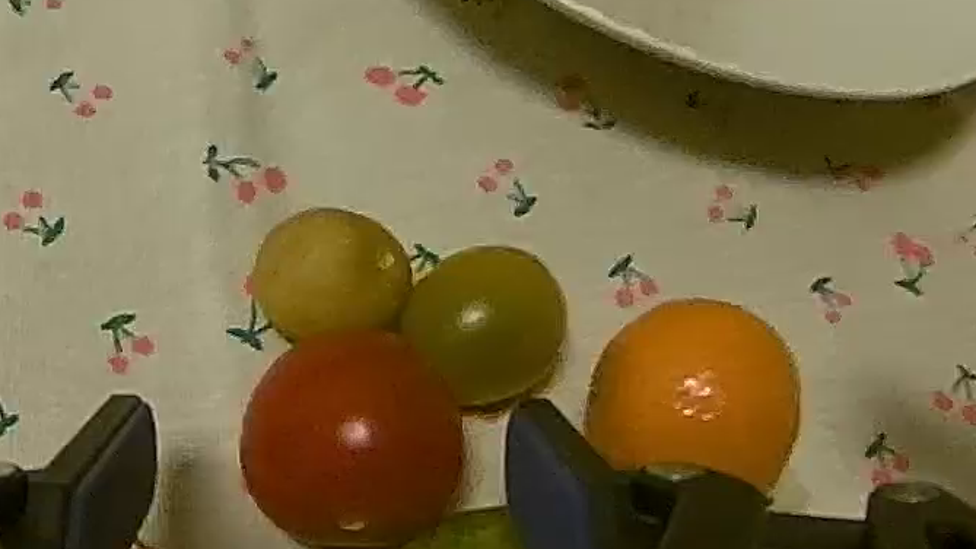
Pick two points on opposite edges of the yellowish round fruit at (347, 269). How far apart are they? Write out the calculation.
Real size ~ 3.0 cm
Edges: (249, 285), (409, 260)
Size in the image = sqrt((409 - 249)**2 + (285 - 260)**2) = 162 px
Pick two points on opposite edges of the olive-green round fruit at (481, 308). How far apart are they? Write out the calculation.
Real size ~ 3.1 cm
Edges: (443, 260), (543, 387)
Size in the image = sqrt((543 - 443)**2 + (387 - 260)**2) = 162 px
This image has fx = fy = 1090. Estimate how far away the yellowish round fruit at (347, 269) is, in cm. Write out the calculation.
Depth = focal length * real size / size in the image = 1090 * 3.0 / 162 = 20.2 cm
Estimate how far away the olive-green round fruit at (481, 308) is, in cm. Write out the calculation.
Depth = focal length * real size / size in the image = 1090 * 3.1 / 162 = 20.9 cm
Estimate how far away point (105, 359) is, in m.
0.195
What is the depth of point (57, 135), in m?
0.223
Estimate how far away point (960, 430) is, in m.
0.209
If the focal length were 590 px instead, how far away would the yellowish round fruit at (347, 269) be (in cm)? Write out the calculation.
Depth = focal length * real size / size in the image = 590 * 3.0 / 162 = 10.9 cm
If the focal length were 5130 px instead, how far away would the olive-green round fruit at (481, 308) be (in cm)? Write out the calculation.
Depth = focal length * real size / size in the image = 5130 * 3.1 / 162 = 98.2 cm
